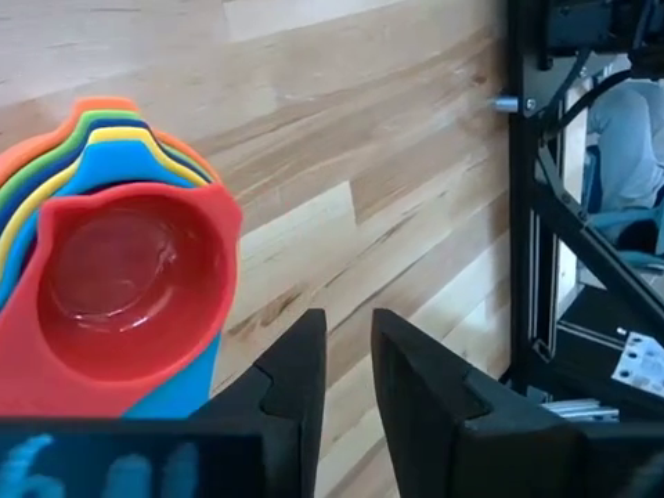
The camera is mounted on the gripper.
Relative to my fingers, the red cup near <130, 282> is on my left.
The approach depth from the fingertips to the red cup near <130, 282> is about 4 cm.
